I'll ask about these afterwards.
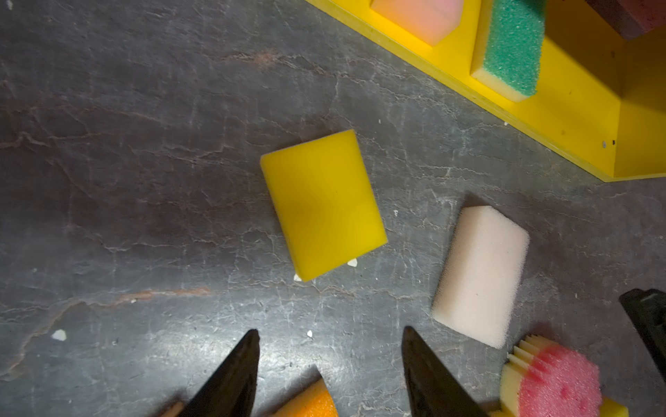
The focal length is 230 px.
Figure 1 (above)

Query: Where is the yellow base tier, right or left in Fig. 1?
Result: right
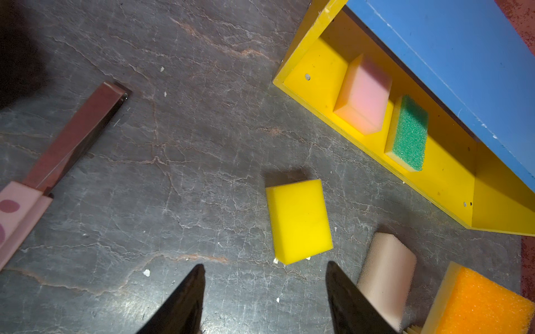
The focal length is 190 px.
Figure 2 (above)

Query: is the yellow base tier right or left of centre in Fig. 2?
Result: right
